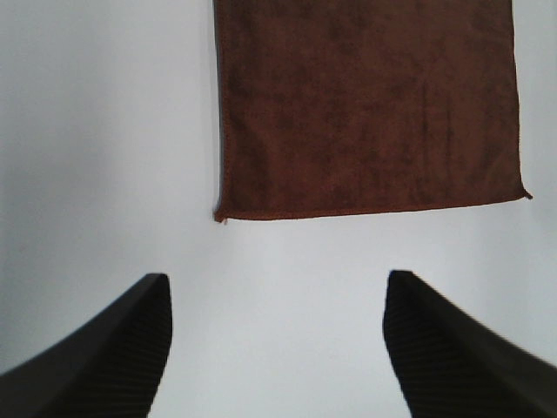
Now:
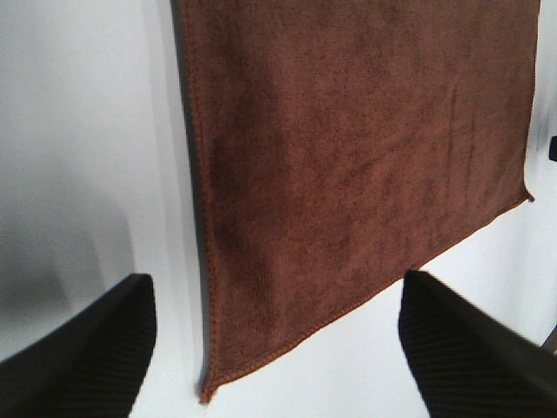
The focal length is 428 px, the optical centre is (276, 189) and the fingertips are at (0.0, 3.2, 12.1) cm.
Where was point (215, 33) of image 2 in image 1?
[235, 8]
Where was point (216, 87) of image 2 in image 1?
[234, 36]
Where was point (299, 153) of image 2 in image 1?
[289, 89]
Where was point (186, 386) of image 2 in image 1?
[207, 206]
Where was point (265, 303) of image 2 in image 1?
[263, 176]
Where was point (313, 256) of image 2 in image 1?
[300, 160]
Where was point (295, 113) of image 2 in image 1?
[286, 63]
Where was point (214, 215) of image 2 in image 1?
[230, 107]
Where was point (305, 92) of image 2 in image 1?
[293, 53]
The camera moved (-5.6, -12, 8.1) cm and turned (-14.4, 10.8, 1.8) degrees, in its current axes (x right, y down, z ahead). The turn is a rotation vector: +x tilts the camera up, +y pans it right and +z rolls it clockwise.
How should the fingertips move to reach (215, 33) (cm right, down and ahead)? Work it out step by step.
In image 1: (235, 8)
Lens distortion: small
Without the rotation = (235, 8) rotated by (14.4, -10.8, -1.8) degrees = (128, -146)
Parallax in y = -146 − 33 = -179 px
Pixels from centre = -146 − 189 = -335 px
Depth = (focal length × move down − pixels from centre × move ahead) ÷ parallax = (428 × (-12) − (-335) × 8.1) ÷ (-179) = (-5136 − (-2713.5)) ÷ (-179) = -2422.5 ÷ (-179) = 13.5 cm
Right of the camera = (x − centre x) × depth ÷ focal length = (215 − 276) × 13.5 ÷ 428 = -1.9 cm
Down from the camera = (y − centre y) × depth ÷ focal length = (33 − 189) × 13.5 ÷ 428 = -4.9 cm
From the fingertips = (right, down, depth) − fingertips = (-1.9, -4.9, 13.5) − (0.0, 3.2, 12.1) = (-1.9, -8.1, 1.4) cm
If I closed now, would that point be between the fingertips? no
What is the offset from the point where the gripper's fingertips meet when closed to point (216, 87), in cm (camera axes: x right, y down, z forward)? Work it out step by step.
In image 1: (234, 36)
Lens distortion: small
Without the rotation = (234, 36) rotated by (14.4, -10.8, -1.8) degrees = (130, -108)
Parallax in y = -108 − 87 = -195 px
Pixels from centre = -108 − 189 = -297 px
Depth = (focal length × move down − pixels from centre × move ahead) ÷ parallax = (428 × (-12) − (-297) × 8.1) ÷ (-195) = (-5136 − (-2405.7)) ÷ (-195) = -2730.3 ÷ (-195) = 14.0 cm
Right of the camera = (x − centre x) × depth ÷ focal length = (216 − 276) × 14.0 ÷ 428 = -2.0 cm
Down from the camera = (y − centre y) × depth ÷ focal length = (87 − 189) × 14.0 ÷ 428 = -3.3 cm
From the fingertips = (right, down, depth) − fingertips = (-2.0, -3.3, 14.0) − (0.0, 3.2, 12.1) = (-2.0, -6.5, 1.9) cm
If I closed now, would that point be between the fingertips? no
